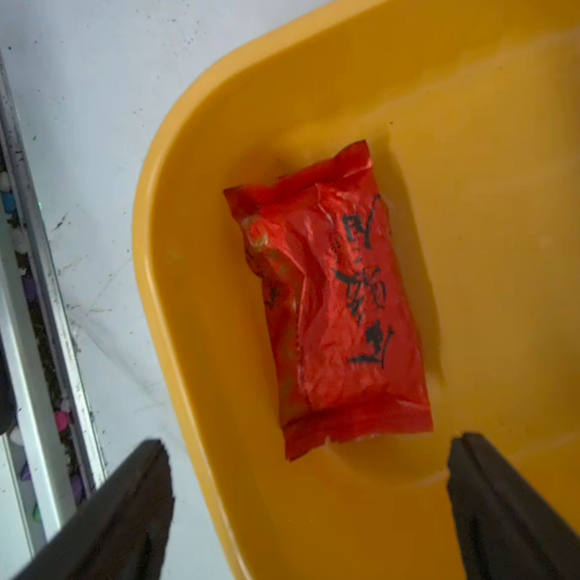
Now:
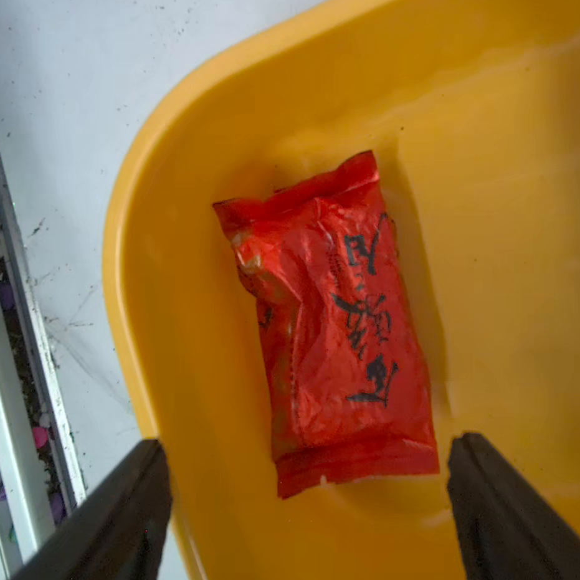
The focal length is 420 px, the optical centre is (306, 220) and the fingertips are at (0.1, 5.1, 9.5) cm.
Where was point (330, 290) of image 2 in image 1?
[331, 265]
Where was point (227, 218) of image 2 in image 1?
[236, 203]
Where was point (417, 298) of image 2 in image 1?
[410, 275]
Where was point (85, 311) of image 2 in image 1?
[104, 297]
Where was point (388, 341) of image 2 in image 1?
[384, 308]
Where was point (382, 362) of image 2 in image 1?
[379, 327]
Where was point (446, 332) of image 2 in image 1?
[437, 306]
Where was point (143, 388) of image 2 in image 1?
[171, 352]
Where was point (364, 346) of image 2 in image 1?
[362, 313]
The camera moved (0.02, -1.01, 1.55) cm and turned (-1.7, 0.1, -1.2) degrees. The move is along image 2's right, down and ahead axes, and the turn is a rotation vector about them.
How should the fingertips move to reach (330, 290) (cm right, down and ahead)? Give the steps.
Match in image 1: (331, 265)
Lens distortion: small
Without the rotation = (331, 265) rotated by (1.7, -0.1, 1.2) degrees = (329, 253)
Disparity in y = 253 - 290 = -37 px
Pixels from centre = 253 - 220 = 33 px
Depth = (focal length * move down - pixels from centre * move ahead) / disparity = (420 * (-1.01) - 33 * 1.55) / (-37) = (-424.2 - 51.15) / (-37) = -475.35 / (-37) = 12.8 cm
Right of the camera = (x - centre x) * depth / focal length = (330 - 306) * 12.8 / 420 = 0.7 cm
Down from the camera = (y - centre y) * depth / focal length = (290 - 220) * 12.8 / 420 = 2.1 cm
From the fingertips = (right, down, depth) - fingertips = (0.7, 2.1, 12.8) - (0.1, 5.1, 9.5) = (0.6, -3.0, 3.3) cm
Between the fingers? no
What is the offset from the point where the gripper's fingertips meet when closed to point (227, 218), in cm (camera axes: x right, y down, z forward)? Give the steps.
Match in image 1: (236, 203)
Lens distortion: small
Without the rotation = (236, 203) rotated by (1.7, -0.1, 1.2) degrees = (236, 189)
Disparity in y = 189 - 218 = -29 px
Pixels from centre = 189 - 220 = -31 px
Depth = (focal length * move down - pixels from centre * move ahead) / disparity = (420 * (-1.01) - (-31) * 1.55) / (-29) = (-424.2 - (-48.05)) / (-29) = -376.15 / (-29) = 13.0 cm
Right of the camera = (x - centre x) * depth / focal length = (227 - 306) * 13.0 / 420 = -2.4 cm
Down from the camera = (y - centre y) * depth / focal length = (218 - 220) * 13.0 / 420 = -0.1 cm
From the fingertips = (right, down, depth) - fingertips = (-2.4, -0.1, 13.0) - (0.1, 5.1, 9.5) = (-2.5, -5.2, 3.5) cm
Between the fingers? no
